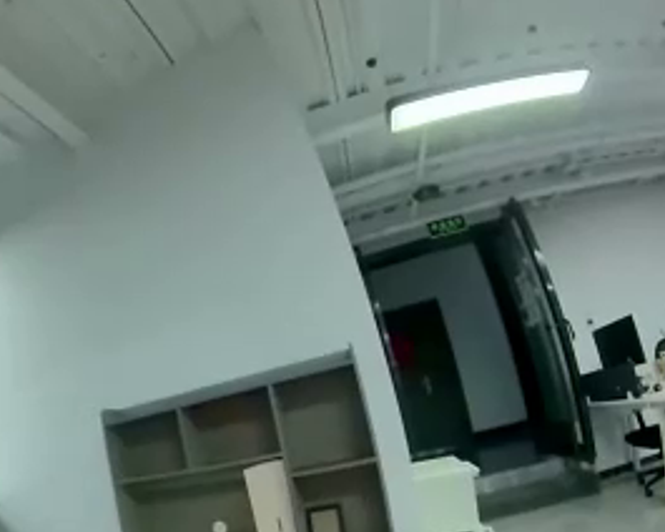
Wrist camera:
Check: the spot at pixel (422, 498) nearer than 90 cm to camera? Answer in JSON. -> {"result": false}
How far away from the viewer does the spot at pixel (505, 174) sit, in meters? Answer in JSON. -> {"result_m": 3.715}
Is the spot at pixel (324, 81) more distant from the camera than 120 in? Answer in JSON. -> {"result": false}
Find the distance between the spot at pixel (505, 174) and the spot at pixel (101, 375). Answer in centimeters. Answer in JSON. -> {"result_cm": 371.0}
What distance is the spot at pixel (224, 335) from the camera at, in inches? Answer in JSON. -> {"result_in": 48.6}
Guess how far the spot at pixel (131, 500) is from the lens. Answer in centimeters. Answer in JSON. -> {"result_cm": 98.5}
